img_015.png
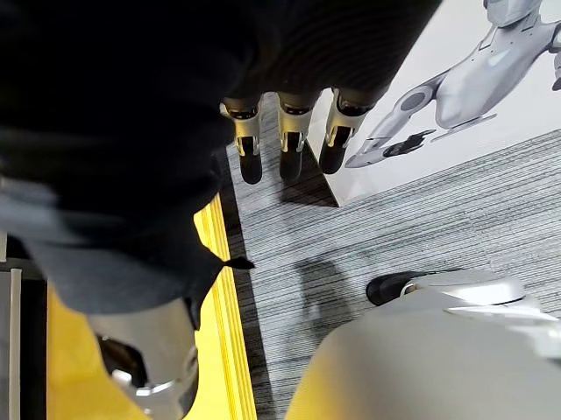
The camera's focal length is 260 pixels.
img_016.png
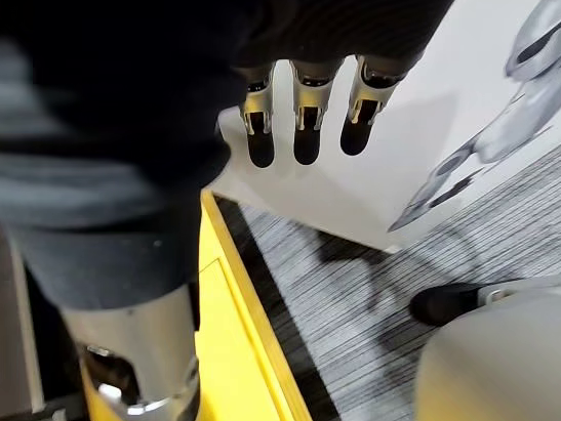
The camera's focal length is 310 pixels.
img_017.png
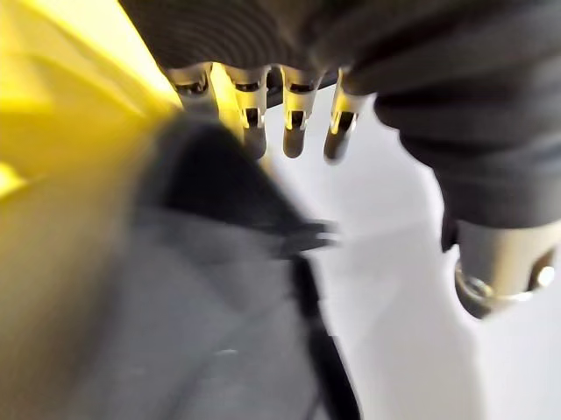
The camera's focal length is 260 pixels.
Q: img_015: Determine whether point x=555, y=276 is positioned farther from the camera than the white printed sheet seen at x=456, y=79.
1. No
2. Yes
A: 2. Yes
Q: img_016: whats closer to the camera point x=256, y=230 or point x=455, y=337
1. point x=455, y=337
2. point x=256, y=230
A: 1. point x=455, y=337
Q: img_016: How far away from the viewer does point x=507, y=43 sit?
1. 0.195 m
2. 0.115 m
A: 1. 0.195 m
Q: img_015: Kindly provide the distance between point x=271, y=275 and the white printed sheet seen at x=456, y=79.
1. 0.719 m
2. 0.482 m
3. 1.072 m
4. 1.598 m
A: 2. 0.482 m
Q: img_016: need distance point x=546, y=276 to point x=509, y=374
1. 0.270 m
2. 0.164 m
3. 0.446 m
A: 3. 0.446 m
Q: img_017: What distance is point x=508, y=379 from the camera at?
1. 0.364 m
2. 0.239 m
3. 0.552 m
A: 3. 0.552 m
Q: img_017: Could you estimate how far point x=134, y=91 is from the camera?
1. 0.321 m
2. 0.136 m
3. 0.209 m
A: 2. 0.136 m
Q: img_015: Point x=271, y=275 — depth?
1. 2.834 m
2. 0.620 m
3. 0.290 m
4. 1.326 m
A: 2. 0.620 m
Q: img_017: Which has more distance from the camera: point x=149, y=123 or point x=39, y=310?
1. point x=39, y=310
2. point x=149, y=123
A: 2. point x=149, y=123
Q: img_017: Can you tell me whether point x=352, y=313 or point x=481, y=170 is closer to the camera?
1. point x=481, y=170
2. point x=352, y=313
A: 1. point x=481, y=170
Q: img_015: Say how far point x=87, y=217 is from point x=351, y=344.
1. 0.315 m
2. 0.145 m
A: 2. 0.145 m
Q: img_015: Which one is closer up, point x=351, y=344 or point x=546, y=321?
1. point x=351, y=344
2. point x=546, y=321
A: 1. point x=351, y=344
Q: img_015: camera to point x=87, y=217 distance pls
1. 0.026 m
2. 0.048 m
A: 2. 0.048 m
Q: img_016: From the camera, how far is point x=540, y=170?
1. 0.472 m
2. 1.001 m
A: 1. 0.472 m
